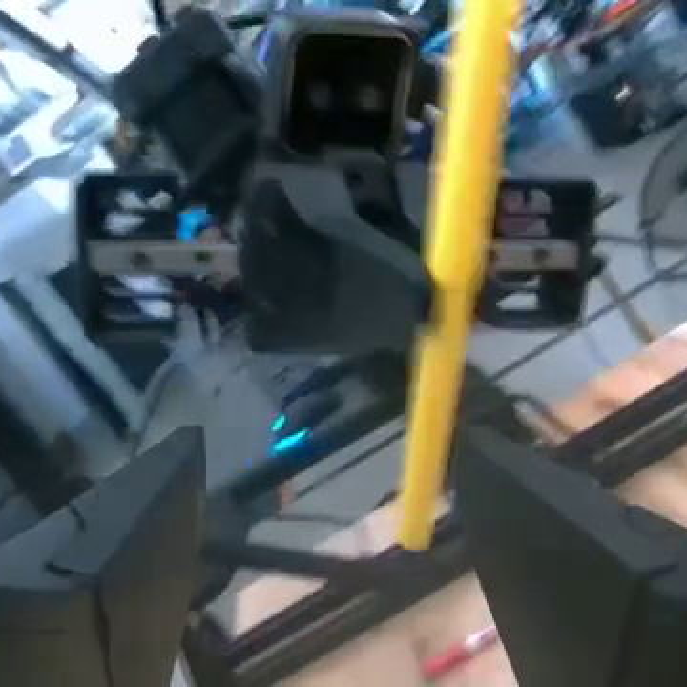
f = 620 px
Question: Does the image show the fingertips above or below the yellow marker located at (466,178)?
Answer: below

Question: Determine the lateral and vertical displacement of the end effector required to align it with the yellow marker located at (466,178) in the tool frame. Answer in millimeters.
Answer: 29 mm right, 43 mm up

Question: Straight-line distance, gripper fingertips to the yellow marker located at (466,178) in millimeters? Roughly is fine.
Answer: 64 mm

